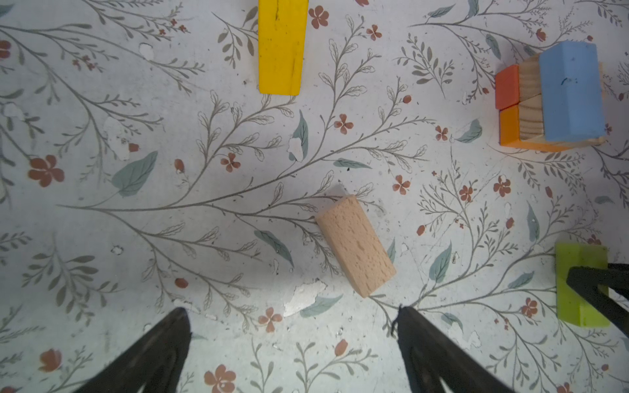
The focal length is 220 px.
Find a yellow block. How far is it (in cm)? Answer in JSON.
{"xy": [280, 48], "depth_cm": 14.2}
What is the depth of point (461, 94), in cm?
18.4
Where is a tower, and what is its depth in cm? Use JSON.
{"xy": [551, 99], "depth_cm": 15.3}
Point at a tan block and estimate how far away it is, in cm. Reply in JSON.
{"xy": [356, 244], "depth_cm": 14.7}
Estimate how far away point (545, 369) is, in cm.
18.0
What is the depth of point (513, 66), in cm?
17.7
